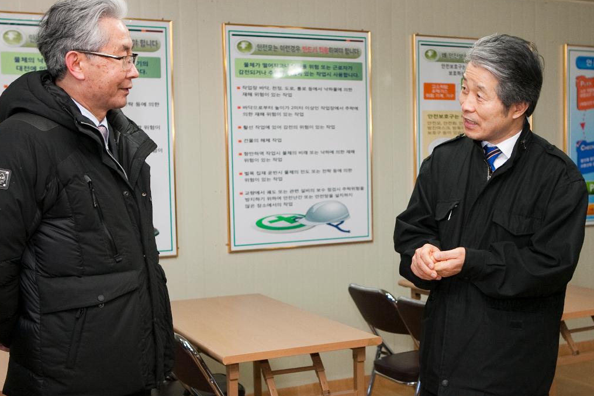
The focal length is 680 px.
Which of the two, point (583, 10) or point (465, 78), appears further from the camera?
point (583, 10)

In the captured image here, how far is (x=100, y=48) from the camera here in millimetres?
1646

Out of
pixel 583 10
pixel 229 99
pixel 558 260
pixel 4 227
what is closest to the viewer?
pixel 4 227

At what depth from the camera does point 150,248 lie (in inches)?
68.4

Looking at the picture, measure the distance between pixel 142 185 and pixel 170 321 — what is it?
370 mm

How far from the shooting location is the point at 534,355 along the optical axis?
5.89ft

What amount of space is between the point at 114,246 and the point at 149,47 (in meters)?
2.41

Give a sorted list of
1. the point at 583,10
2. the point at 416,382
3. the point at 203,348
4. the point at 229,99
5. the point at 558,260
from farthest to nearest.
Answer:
the point at 583,10 → the point at 229,99 → the point at 416,382 → the point at 203,348 → the point at 558,260

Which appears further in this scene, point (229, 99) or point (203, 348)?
point (229, 99)

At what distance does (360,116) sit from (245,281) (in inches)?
50.6

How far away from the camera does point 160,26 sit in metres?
3.83

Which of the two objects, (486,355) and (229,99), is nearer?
(486,355)

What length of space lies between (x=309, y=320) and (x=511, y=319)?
1255 mm

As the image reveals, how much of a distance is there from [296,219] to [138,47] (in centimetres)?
139

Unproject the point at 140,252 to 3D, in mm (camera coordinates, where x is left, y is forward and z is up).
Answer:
(392, 1694, -138)

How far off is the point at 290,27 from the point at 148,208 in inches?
103

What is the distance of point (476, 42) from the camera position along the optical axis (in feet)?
6.12

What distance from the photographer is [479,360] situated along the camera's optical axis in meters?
1.78

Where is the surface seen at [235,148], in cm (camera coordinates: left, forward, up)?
(36, 405, 29)

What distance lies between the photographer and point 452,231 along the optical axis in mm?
1905

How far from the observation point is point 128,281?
1629 millimetres

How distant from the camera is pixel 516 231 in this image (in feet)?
5.95

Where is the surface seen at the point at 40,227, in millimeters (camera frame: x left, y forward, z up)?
(591, 1548, -69)
